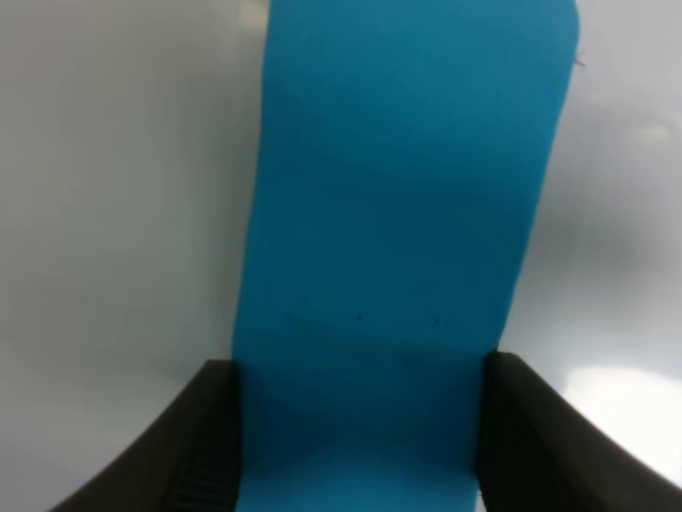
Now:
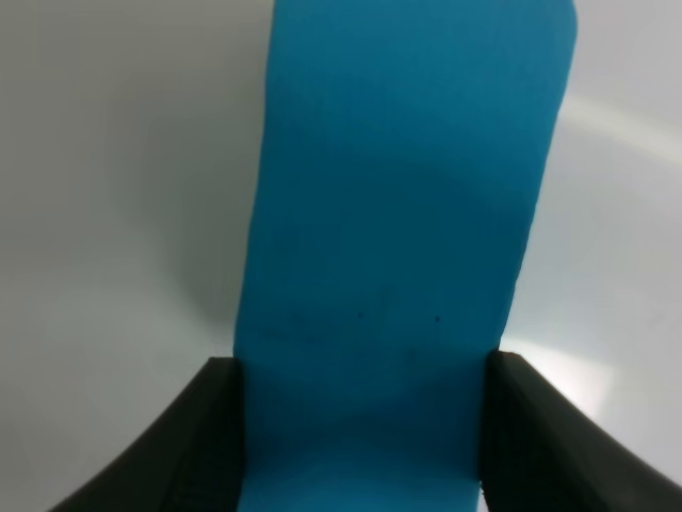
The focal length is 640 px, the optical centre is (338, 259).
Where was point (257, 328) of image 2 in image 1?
moved
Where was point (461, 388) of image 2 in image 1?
moved
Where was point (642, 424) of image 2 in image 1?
out of view
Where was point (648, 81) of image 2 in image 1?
out of view
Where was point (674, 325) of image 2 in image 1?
out of view
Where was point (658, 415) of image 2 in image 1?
out of view
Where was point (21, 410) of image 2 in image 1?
out of view
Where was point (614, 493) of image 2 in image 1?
on the gripper
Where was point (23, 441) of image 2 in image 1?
out of view
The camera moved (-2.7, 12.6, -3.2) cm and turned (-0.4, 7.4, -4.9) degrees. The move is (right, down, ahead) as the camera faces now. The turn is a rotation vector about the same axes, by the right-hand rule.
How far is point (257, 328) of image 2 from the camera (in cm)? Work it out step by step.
Same point in image 1: it moved, so can't triangulate
Depth by eye ≈ 11.2 cm
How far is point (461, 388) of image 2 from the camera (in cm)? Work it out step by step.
Same point in image 1: it moved, so can't triangulate
Depth by eye ≈ 11.5 cm
